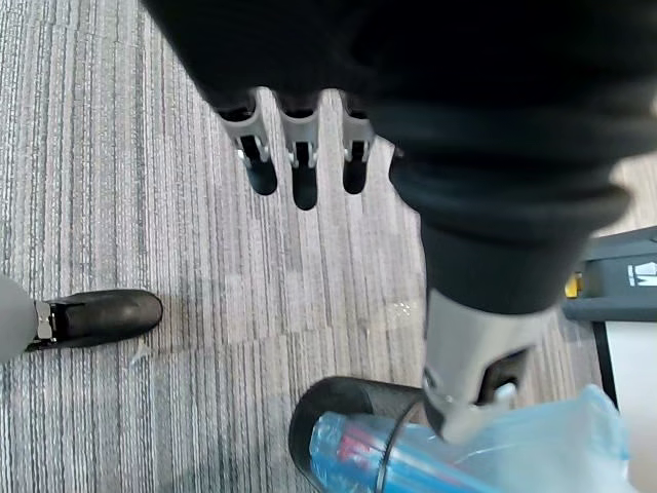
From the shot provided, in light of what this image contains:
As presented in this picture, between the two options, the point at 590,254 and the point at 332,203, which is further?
the point at 590,254

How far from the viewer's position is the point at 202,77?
0.231ft

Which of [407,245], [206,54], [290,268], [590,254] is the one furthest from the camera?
[590,254]

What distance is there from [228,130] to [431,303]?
0.12 metres

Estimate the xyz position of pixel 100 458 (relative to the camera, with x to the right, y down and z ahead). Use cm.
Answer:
(-30.4, 25.9, 39.5)

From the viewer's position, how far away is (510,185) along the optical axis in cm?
5.1

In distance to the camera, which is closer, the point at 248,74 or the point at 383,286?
the point at 248,74

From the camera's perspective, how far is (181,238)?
1.572 ft

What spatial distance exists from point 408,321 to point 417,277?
0.12 metres

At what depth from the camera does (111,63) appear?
465 mm

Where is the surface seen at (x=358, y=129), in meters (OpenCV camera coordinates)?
(0.009, -0.054, 0.135)

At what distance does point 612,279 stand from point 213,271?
1.29 metres

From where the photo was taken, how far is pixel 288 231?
1.904 feet

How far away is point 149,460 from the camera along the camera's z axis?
420mm

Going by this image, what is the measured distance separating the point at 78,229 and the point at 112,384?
210 millimetres

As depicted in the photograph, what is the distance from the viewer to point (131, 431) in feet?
1.36

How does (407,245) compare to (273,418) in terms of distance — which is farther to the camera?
(407,245)

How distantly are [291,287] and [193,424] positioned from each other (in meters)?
0.25

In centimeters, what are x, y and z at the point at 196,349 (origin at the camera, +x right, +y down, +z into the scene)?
(-21.3, 14.2, 46.8)

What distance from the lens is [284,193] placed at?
58.9cm

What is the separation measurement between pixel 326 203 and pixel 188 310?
32.6 centimetres

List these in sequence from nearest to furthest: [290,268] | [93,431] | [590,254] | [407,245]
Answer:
[93,431] < [290,268] < [407,245] < [590,254]

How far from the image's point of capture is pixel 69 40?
44.2 centimetres
